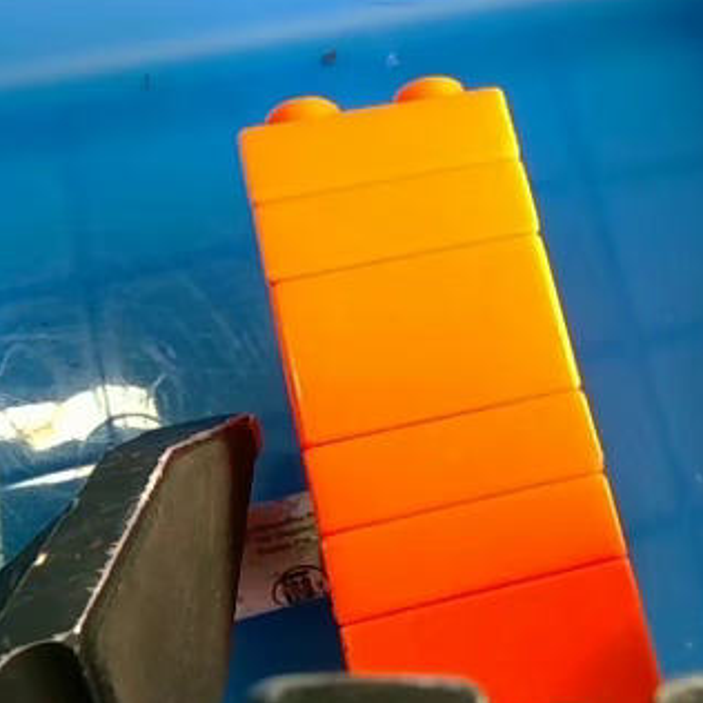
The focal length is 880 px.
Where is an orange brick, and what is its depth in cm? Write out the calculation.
Location: (430, 557)
Edges: (329, 582), (614, 512)
Size in the image = sqrt((614 - 329)**2 + (582 - 512)**2) = 293 px
Actual size ~ 3.1 cm
Depth = focal length * actual size / size in the image = 880 * 3.1 / 293 = 9.3 cm
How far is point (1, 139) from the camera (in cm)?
13.0
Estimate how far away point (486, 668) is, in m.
0.089
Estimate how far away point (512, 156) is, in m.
0.104
